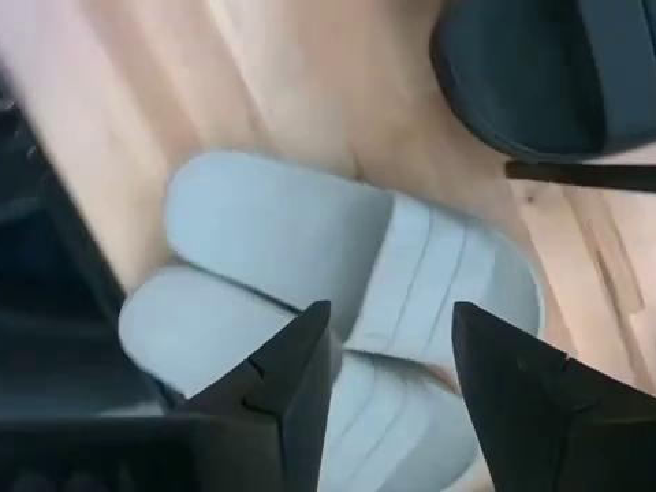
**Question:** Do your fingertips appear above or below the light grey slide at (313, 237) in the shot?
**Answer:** below

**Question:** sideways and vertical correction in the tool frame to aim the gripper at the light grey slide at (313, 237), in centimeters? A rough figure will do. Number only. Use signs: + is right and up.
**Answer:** (-4, -4)

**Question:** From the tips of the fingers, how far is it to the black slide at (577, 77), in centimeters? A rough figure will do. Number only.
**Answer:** 17

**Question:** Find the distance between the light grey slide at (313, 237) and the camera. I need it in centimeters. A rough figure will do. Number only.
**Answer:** 28

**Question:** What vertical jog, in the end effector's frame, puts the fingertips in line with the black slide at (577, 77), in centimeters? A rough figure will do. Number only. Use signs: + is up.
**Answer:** 6

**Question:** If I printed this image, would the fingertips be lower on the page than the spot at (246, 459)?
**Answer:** no

